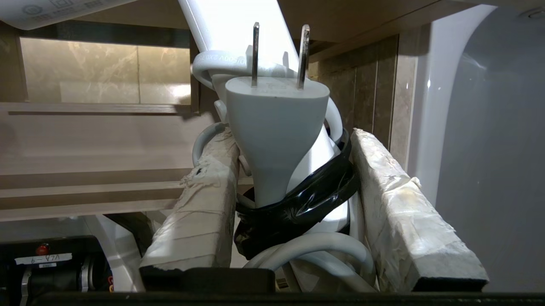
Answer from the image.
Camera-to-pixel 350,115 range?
~62.2 cm
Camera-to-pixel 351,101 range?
~61.5 cm
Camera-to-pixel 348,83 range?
~62.3 cm
